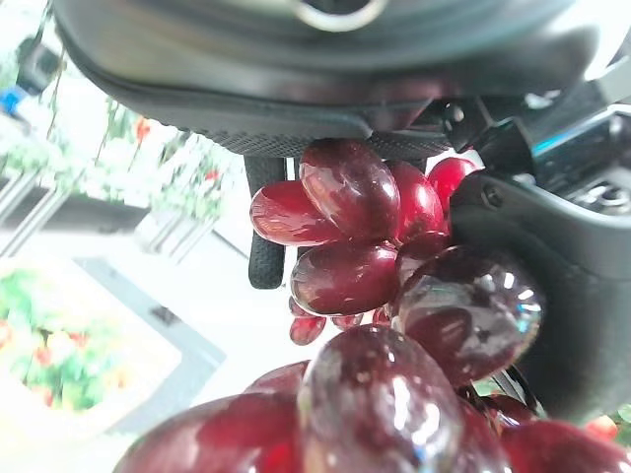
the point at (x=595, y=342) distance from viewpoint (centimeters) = 5.5
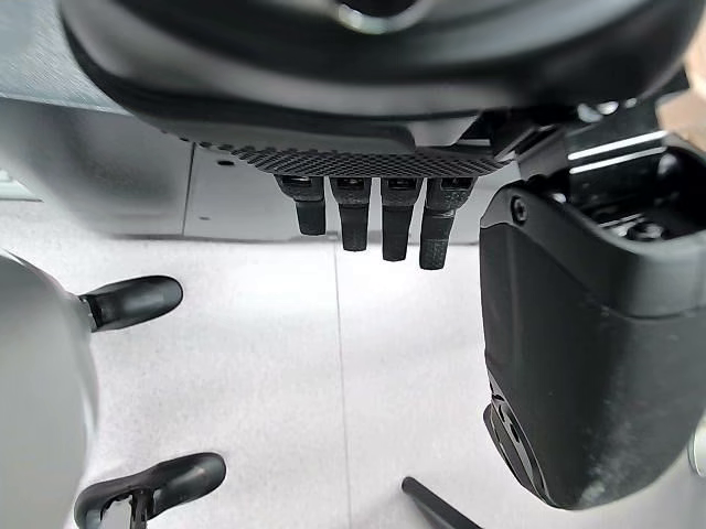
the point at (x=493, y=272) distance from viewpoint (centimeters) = 7.1
